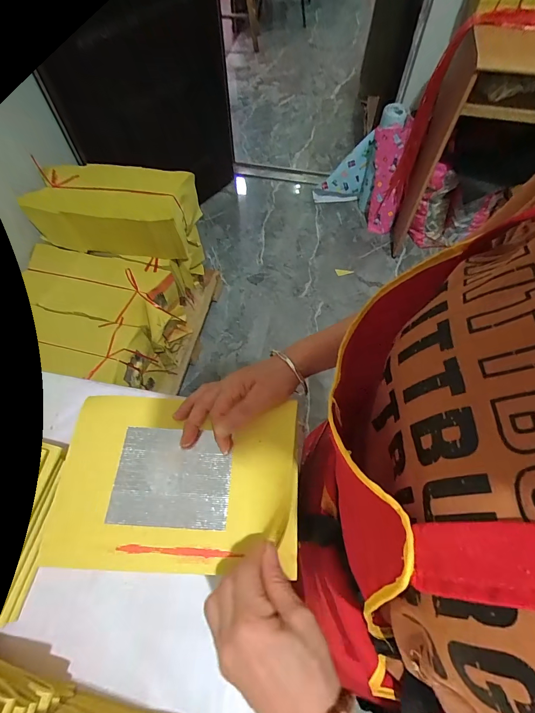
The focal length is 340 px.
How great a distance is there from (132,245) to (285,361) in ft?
3.11

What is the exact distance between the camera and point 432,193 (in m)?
1.54

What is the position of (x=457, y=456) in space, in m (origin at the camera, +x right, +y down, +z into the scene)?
(0.079, 0.041, 0.143)

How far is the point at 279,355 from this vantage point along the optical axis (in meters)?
0.36

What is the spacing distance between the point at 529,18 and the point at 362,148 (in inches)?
28.99

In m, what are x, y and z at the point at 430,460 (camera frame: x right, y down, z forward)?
(0.073, 0.046, 0.153)

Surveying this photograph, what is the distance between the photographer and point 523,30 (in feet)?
3.64

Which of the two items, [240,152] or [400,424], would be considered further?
[240,152]

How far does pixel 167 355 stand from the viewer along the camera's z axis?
1.28 metres

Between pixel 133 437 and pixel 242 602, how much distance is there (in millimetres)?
189

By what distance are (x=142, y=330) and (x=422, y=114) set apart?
1.43 m

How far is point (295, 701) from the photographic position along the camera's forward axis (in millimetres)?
204

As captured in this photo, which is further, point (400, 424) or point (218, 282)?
point (218, 282)

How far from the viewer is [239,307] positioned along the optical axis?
1.58 meters

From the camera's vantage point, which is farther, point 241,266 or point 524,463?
point 241,266

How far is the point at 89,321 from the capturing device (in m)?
1.03

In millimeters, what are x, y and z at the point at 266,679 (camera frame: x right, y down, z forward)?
(0, 196, 209)

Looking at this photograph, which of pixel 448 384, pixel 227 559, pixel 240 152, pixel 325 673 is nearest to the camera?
pixel 448 384

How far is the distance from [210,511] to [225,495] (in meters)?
0.02

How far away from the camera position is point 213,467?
0.34m

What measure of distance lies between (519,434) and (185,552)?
0.28 metres

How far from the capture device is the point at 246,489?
329mm

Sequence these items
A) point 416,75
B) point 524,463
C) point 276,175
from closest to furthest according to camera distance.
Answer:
point 524,463 → point 416,75 → point 276,175
